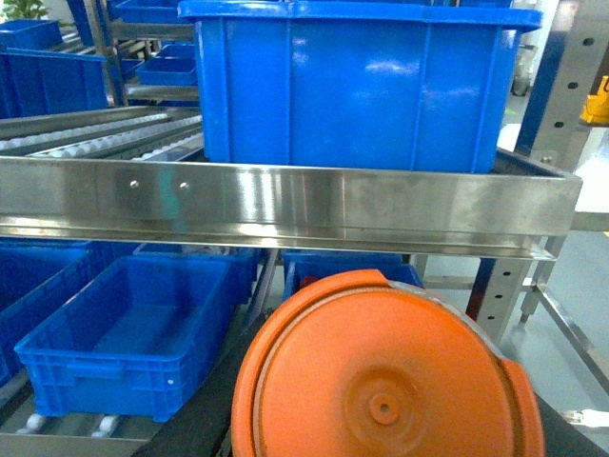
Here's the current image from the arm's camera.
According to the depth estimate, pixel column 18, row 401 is 797mm from the camera.
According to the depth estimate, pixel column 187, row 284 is 1099mm from the camera.
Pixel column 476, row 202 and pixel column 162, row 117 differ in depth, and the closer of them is pixel column 476, row 202.
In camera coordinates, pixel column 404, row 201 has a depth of 424mm.
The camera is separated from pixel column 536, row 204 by 426mm.
